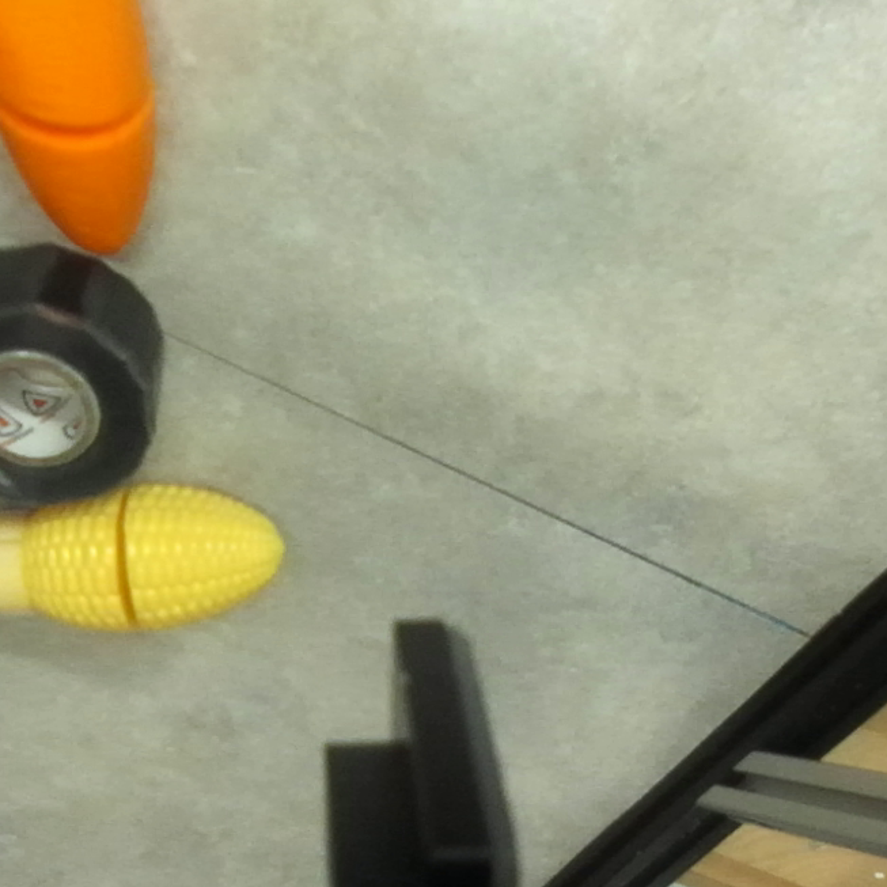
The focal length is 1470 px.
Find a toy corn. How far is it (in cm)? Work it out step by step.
Pixel: (137, 558)
Endpoints: (126, 488), (130, 630)
Size in pixels = sqrt((130 - 126)^2 + (630 - 488)^2) = 142 px
Physical size: about 3.7 cm
Distance = focal length * physical size / size in pixels = 1470 * 3.7 / 142 = 38.3 cm
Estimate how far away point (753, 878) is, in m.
0.485
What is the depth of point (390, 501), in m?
0.393
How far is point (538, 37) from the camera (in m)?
0.307
